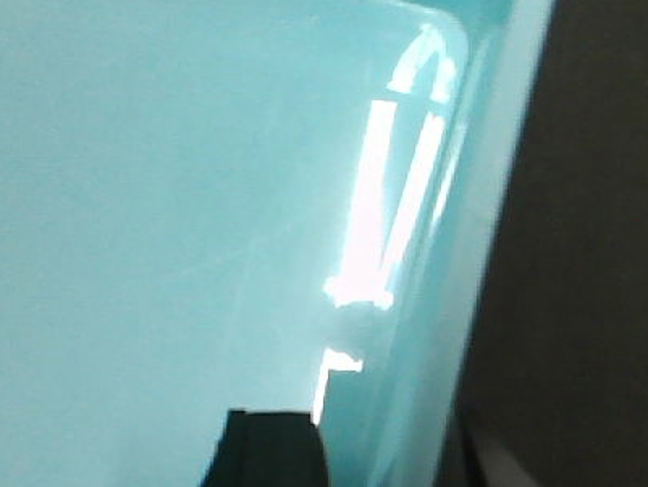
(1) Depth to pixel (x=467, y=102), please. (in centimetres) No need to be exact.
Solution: approx. 18 centimetres
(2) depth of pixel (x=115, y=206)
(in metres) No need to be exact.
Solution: approx. 0.20 metres
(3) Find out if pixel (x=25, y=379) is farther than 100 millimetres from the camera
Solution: yes
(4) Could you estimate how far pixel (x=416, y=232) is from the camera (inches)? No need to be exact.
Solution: approx. 7 inches
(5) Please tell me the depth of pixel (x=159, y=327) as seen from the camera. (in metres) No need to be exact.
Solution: approx. 0.19 metres
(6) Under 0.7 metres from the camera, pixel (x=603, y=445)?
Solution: yes
